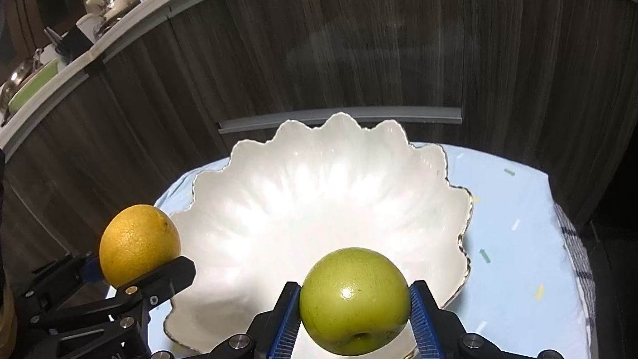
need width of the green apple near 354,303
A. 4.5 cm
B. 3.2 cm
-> A
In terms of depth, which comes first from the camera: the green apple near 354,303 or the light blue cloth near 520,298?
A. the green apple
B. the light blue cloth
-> A
